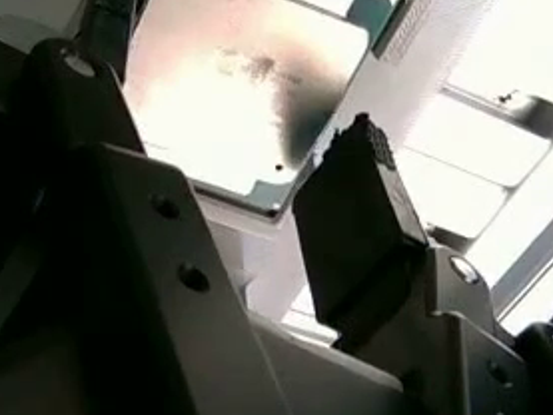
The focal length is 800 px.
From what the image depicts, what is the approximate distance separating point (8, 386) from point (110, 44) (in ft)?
0.24

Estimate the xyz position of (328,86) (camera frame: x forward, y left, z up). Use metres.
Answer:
(0.156, -0.010, 0.023)

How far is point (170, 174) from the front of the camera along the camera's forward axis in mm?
99

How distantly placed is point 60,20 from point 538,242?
0.13 metres

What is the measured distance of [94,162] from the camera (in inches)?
3.64

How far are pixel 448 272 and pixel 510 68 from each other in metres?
0.07

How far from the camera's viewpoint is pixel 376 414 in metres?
0.09

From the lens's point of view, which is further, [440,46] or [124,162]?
[440,46]

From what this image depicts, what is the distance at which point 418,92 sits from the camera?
0.584 feet

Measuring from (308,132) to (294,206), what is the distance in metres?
0.02

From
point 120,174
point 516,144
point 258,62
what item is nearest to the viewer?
point 120,174

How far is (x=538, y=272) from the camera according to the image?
218 mm

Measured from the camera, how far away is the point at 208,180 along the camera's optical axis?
6.62 inches

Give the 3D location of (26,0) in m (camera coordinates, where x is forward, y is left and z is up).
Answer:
(0.155, 0.050, 0.041)

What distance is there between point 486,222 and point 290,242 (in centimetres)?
5.1

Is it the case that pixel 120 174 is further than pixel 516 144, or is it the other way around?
pixel 516 144

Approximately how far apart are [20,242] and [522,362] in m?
0.07

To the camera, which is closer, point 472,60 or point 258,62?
point 258,62

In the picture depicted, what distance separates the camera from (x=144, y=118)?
0.514 ft

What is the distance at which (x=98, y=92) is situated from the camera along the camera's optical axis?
0.362 ft

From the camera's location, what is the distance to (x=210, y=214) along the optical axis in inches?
6.79

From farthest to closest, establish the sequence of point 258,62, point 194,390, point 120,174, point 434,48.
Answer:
point 434,48, point 258,62, point 120,174, point 194,390

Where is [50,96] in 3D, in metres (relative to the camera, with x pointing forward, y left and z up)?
(0.104, 0.030, 0.015)
